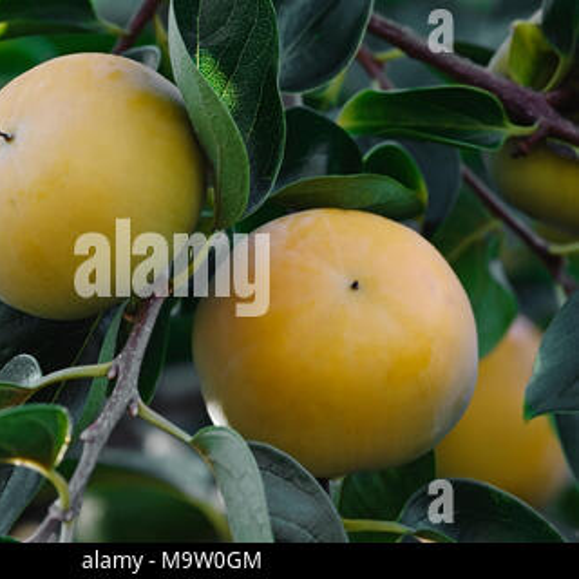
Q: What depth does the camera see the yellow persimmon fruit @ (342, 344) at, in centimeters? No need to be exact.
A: Somewhere near 45cm.
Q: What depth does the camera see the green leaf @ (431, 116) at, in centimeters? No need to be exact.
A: Somewhere near 54cm.
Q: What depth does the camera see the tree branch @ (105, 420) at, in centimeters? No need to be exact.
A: Somewhere near 43cm.
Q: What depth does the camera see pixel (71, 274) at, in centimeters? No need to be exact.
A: Somewhere near 45cm.
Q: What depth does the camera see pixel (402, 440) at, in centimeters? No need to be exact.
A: Somewhere near 47cm.
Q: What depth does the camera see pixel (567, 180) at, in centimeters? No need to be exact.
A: Somewhere near 54cm.
